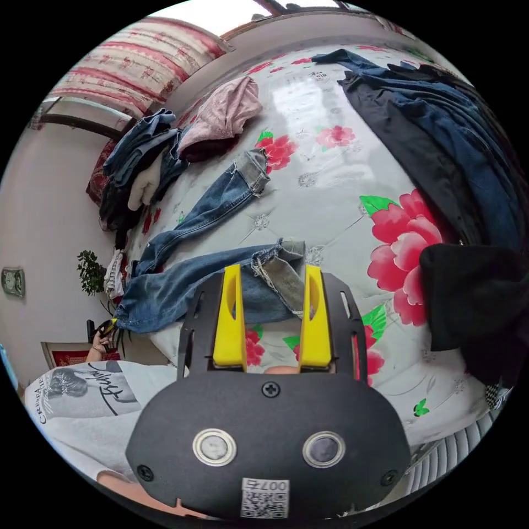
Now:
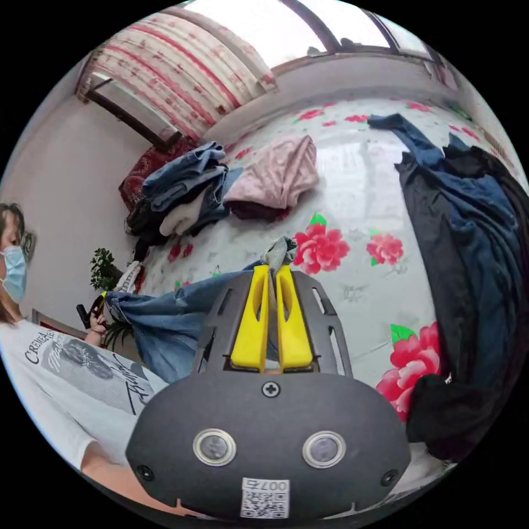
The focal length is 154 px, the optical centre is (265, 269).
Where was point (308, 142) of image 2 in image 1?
[248, 81]
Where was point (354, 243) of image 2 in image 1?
[301, 140]
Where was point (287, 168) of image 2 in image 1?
[228, 104]
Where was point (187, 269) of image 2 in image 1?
[158, 229]
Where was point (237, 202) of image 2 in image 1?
[189, 148]
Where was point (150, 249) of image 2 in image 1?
[127, 235]
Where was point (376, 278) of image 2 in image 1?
[330, 160]
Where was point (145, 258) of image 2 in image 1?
[125, 245]
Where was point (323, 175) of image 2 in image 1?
[267, 104]
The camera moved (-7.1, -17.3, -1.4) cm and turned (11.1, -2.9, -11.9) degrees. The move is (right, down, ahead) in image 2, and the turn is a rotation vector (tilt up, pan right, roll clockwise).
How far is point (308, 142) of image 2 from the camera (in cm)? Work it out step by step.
In image 1: (248, 81)
Lens distortion: too large to triangulate
Depth by eye ≈ 47.8 cm
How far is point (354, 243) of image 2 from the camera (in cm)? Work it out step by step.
In image 1: (301, 140)
Lens distortion: too large to triangulate
Depth by eye ≈ 38.5 cm
